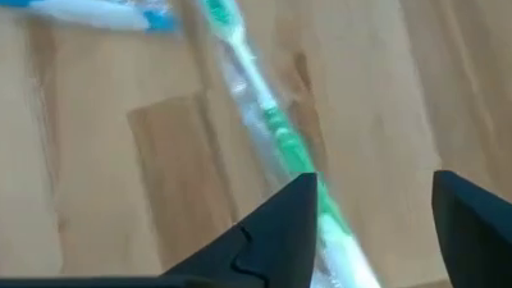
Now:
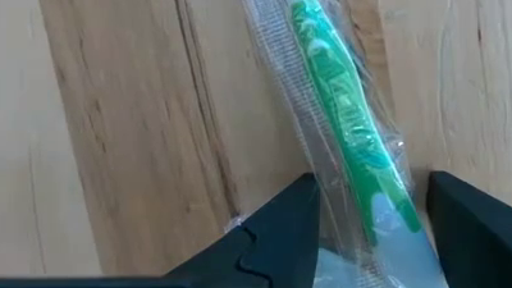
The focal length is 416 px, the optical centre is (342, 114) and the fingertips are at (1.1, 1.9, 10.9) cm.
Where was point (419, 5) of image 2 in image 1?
[340, 106]
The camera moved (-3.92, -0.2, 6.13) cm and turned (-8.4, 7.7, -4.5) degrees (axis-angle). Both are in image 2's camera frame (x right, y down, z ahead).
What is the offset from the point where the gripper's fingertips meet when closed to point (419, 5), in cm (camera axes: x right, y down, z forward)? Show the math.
Same point in image 1: (340, 106)
Lens distortion: small
Without the rotation = (340, 106) rotated by (8.4, -7.7, 4.5) degrees = (286, 42)
Parallax in x = 286 − 419 = -133 px
Pixels from centre = 286 − 342 = -56 px
Depth = (focal length × move right − pixels from centre × move ahead) / parallax = (416 × (-3.92) − (-56) × 6.13) / (-133) = (-1630.72 − (-343.28)) / (-133) = -1287.44 / (-133) = 9.7 cm
Right of the camera = (x − centre x) × depth / focal length = (419 − 342) × 9.7 / 416 = 1.8 cm
Down from the camera = (y − centre y) × depth / focal length = (5 − 114) × 9.7 / 416 = -2.5 cm
From the fingertips = (right, down, depth) − fingertips = (1.8, -2.5, 9.7) − (1.1, 1.9, 10.9) = (0.7, -4.4, -1.2) cm
Would the fingertips close on that exact spot? no
